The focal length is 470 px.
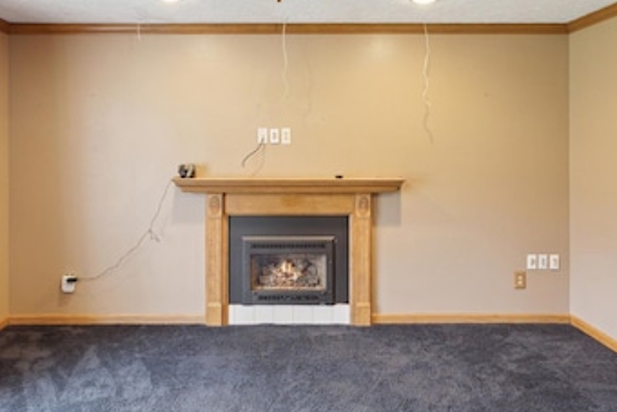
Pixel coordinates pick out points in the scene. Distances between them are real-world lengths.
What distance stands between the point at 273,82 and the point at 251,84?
6.6 inches

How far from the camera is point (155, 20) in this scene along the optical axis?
3266 millimetres

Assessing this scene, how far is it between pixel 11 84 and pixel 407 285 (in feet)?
11.1

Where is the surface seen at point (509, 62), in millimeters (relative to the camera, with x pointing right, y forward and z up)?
(1533, 3521, 1117)

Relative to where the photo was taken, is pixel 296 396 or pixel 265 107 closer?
pixel 296 396

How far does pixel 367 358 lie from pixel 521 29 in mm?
2639

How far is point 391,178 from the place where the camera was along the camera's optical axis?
3.57 metres

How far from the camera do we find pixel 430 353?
3.28 meters

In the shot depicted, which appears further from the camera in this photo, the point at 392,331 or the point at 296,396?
the point at 392,331

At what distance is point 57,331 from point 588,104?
4.21 meters

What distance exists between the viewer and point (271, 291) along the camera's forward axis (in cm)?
369

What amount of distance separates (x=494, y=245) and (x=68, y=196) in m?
3.30

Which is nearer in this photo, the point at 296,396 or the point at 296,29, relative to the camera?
the point at 296,396

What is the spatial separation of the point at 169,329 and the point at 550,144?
10.5ft

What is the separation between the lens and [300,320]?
3.72 m

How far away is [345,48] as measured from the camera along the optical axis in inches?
137

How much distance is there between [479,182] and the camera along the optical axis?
366 centimetres

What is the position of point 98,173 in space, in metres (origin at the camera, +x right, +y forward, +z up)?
(-1.62, 3.56, 0.27)

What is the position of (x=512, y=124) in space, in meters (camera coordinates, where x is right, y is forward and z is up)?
(1.56, 3.59, 0.65)

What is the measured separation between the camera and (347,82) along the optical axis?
3534 millimetres

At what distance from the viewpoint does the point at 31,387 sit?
2791 mm
